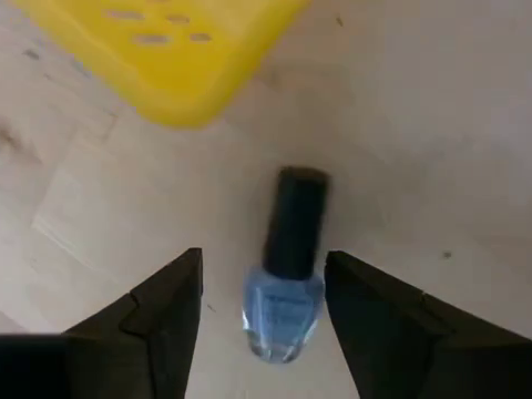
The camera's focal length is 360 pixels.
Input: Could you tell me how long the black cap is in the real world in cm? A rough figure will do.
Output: 4
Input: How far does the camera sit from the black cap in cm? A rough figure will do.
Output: 11
